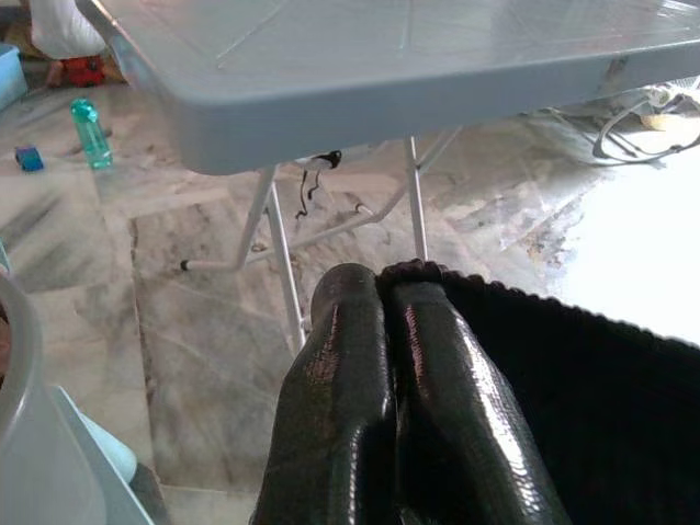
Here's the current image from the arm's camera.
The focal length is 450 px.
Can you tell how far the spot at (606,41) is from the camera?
15.5in.

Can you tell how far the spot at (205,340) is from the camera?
38.5in.

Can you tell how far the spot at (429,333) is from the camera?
2.7in.

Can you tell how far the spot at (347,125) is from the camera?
11.1in.

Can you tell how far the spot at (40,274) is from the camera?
42.1in.

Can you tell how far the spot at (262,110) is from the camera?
9.7in.

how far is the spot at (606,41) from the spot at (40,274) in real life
47.4in.

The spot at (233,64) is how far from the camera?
10.4in.

